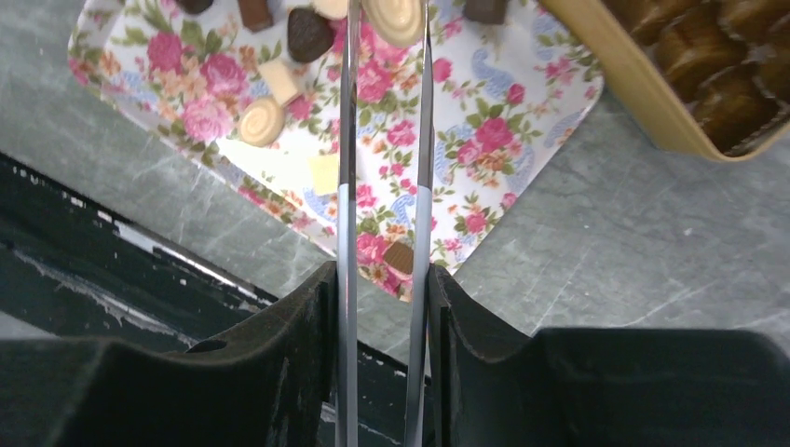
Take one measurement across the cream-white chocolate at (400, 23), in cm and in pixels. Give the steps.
Actual size ≈ 2.1 cm
Edge pixels: (371, 23), (423, 23)
Size in pixels = 423 − 371 = 52 px
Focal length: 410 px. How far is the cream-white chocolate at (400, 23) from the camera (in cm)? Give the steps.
Depth = focal length × actual size ÷ size in pixels = 410 × 2.1 ÷ 52 = 16.6 cm
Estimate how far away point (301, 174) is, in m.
0.292
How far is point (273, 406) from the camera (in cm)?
6.9
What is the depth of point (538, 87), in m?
0.275
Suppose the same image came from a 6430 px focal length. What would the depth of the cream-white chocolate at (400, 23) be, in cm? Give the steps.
Depth = focal length × actual size ÷ size in pixels = 6430 × 2.1 ÷ 52 = 259.7 cm
